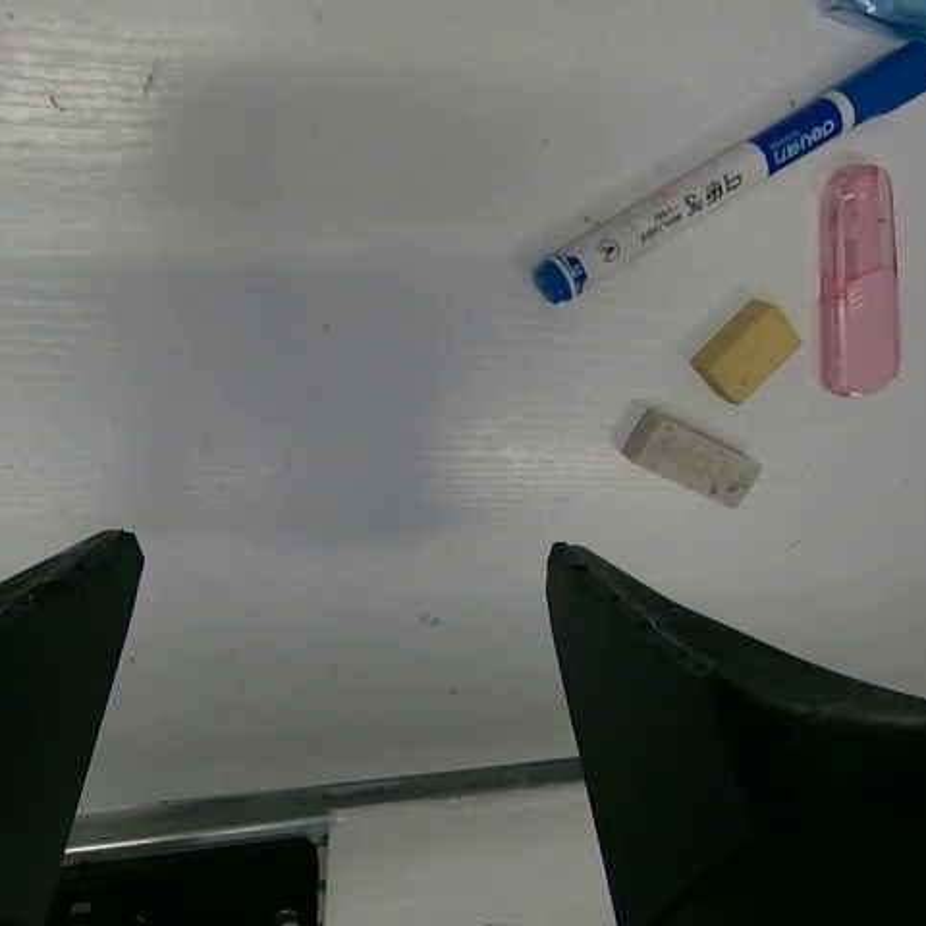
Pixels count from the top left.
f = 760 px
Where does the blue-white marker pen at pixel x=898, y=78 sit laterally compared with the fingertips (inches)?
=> Right by 7 inches
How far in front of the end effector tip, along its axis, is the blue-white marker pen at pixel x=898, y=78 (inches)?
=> 7 inches
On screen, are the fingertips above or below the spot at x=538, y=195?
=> Below
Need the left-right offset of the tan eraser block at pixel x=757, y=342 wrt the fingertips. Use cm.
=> Right by 14 centimeters
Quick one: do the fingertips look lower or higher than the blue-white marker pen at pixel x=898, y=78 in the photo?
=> Lower
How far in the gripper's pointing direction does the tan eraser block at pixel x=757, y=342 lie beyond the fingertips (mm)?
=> 126 millimeters
